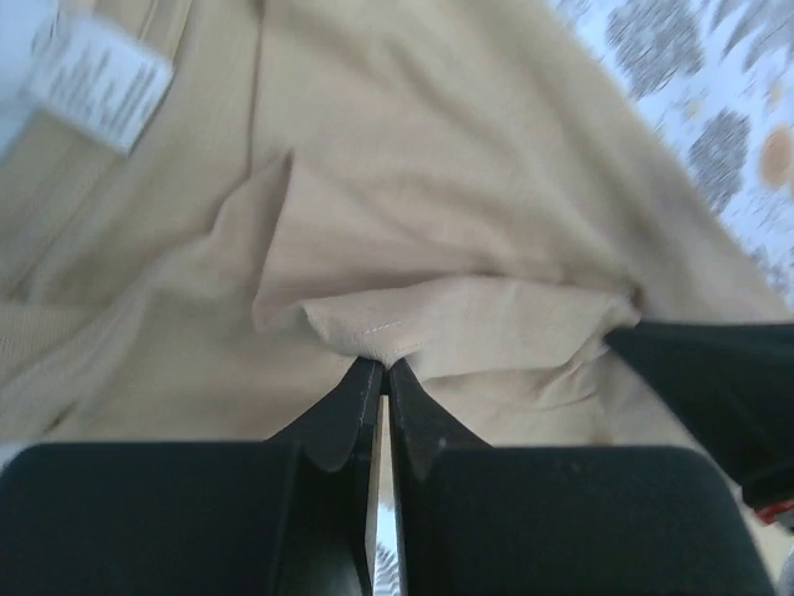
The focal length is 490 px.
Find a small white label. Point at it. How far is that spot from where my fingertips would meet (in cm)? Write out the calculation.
Where the fingertips would meet: at (382, 361), depth ≈ 14.9 cm
Small white label: at (101, 81), depth ≈ 14.5 cm
Ahead = object depth - fingertip depth = 14.5 - 14.9 = -0.4 cm
Right of the fingertips ≈ -8.5 cm
Down from the fingertips ≈ -8.4 cm
Distance = √(ahead² + right² + down²) = √((-0.4)² + (-8.5)² + (-8.4)²) = 12.0 cm
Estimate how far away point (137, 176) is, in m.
0.16
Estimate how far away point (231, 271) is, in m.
0.17
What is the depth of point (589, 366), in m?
0.25
